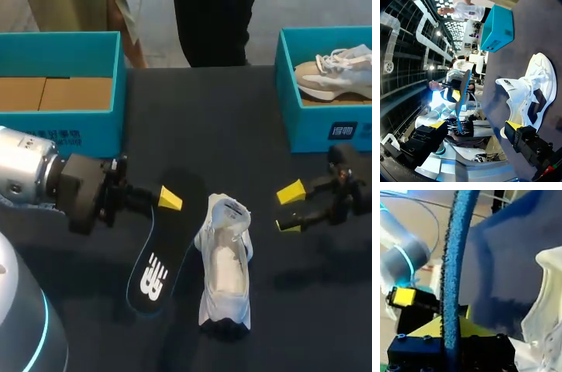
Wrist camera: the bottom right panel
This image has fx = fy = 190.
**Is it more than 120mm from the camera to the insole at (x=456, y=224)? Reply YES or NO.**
NO

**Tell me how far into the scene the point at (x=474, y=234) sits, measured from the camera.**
855mm

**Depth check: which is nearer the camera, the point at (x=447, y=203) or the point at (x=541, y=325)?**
The point at (x=541, y=325)

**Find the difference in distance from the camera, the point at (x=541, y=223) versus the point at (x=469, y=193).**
348mm

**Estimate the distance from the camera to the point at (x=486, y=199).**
2263mm

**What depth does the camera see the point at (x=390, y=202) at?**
1842mm

